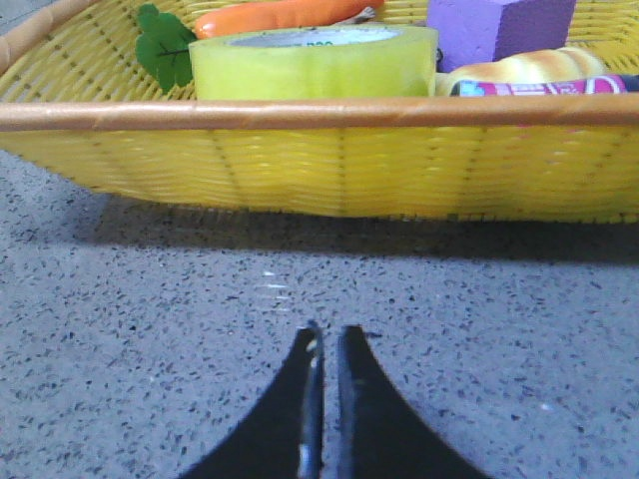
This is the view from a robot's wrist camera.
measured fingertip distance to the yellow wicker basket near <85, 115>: 11.5 cm
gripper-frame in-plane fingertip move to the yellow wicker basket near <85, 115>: left by 7.9 cm and up by 4.9 cm
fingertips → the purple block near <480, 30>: 23.5 cm
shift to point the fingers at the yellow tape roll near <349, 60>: right by 1.1 cm and up by 6.6 cm
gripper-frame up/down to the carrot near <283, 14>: up by 9.0 cm
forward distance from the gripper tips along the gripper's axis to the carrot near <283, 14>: 26.9 cm
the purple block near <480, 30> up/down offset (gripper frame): up by 7.8 cm
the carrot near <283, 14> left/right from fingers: left by 2.4 cm
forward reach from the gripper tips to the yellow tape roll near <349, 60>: 9.6 cm
